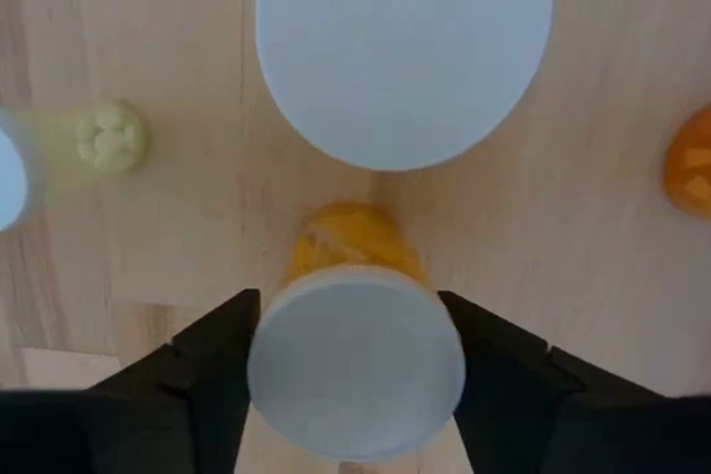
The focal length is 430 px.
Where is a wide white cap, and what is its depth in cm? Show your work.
Position in the image: (400, 74)
Opposite edges: (267, 84), (528, 84)
Apparent span = 528 - 267 = 261 px
Real span ≈ 4.1 cm
Depth = focal length * real span / apparent span = 430 * 4.1 / 261 = 6.8 cm
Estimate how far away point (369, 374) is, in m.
0.086
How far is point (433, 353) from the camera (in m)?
0.084
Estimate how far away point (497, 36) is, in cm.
6.4
